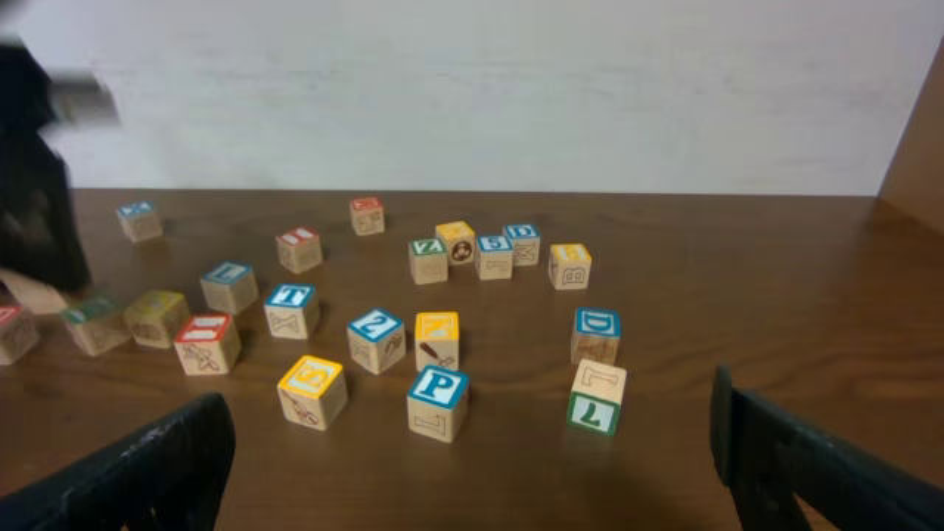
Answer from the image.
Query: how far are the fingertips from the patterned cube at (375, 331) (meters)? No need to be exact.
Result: About 0.25 m.
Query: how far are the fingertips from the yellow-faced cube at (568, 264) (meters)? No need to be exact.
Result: About 0.35 m.
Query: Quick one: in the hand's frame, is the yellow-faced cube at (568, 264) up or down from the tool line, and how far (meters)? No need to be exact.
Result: Down by 0.11 m.
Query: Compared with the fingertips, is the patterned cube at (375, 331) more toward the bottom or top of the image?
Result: Top.
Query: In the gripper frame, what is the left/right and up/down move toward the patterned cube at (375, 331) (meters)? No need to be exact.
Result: Left by 0.07 m; down by 0.11 m.
